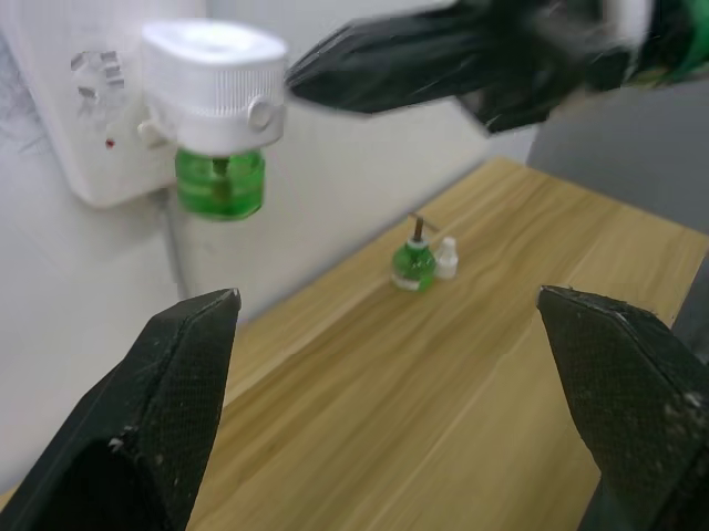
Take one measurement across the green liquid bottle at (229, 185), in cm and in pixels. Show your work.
Physical size: about 3.7 cm
Endpoints: (178, 184), (263, 186)
Size in pixels = sqrt((263 - 178)^2 + (186 - 184)^2) = 85 px
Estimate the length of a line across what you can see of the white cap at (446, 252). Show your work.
Physical size: about 4.2 cm
Endpoints: (446, 237), (446, 279)
Size in pixels = 279 - 237 = 42 px
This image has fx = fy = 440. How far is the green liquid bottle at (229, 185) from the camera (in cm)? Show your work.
Distance = focal length * physical size / size in pixels = 440 * 3.7 / 85 = 19.2 cm
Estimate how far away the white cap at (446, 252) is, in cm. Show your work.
Distance = focal length * physical size / size in pixels = 440 * 4.2 / 42 = 44.0 cm
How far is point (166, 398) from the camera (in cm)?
6.5
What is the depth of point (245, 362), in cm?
36.3
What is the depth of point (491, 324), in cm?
39.6
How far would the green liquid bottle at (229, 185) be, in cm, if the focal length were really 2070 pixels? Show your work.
Distance = focal length * physical size / size in pixels = 2070 * 3.7 / 85 = 90.1 cm
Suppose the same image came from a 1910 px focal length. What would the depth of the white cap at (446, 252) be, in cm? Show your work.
Distance = focal length * physical size / size in pixels = 1910 * 4.2 / 42 = 191.0 cm
